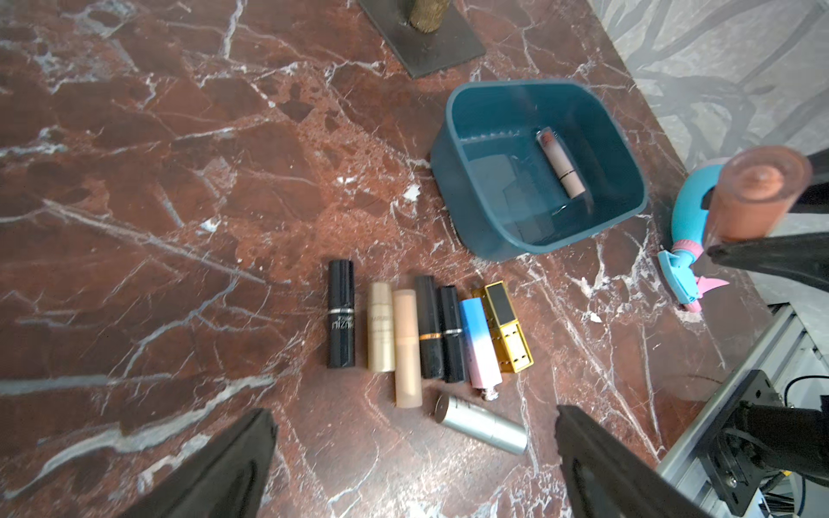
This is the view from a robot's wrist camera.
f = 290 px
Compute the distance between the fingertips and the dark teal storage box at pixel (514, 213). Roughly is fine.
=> 0.28 meters
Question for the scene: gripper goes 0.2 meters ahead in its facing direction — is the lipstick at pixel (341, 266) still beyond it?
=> no
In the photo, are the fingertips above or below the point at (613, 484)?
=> above
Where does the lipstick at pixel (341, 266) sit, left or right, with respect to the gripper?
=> left
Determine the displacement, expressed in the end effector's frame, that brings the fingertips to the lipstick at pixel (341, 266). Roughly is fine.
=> 0.06 meters left, 0.02 meters down and 0.14 meters forward
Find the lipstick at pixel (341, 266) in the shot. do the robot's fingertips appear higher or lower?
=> lower
